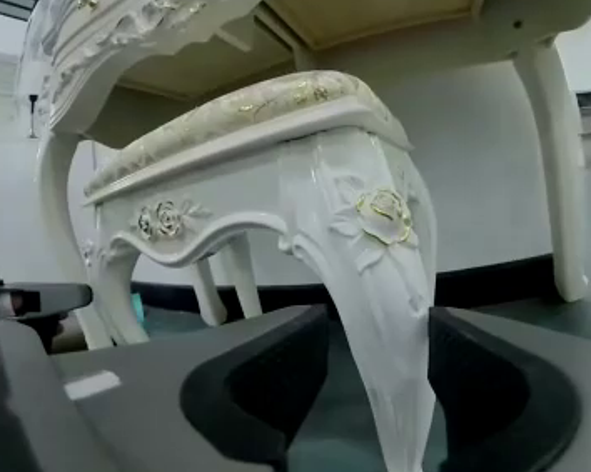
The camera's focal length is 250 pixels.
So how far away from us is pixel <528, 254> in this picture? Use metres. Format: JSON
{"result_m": 0.405}

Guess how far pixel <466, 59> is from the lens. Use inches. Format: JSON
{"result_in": 11.8}

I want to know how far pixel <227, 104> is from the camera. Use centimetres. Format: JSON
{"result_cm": 13.7}

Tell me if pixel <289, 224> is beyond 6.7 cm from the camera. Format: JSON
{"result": true}

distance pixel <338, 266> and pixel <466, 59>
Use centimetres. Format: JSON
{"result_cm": 45.5}

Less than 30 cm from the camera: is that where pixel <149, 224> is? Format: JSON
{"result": true}

